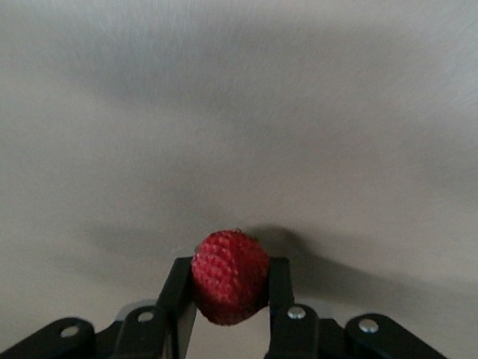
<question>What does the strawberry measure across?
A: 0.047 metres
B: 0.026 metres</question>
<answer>B</answer>
